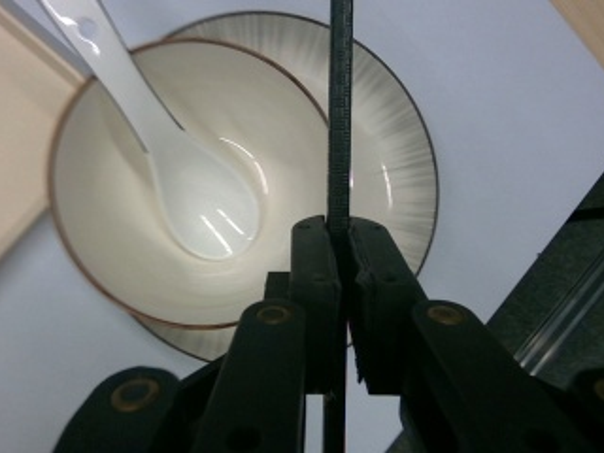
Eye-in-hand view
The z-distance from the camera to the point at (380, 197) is 0.239 meters.
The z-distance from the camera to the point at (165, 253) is 0.202 meters.
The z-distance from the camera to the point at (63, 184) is 0.157 meters.
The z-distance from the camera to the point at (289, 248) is 0.211 meters.
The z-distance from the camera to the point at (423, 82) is 0.250 meters.
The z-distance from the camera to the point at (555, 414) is 0.050 meters.
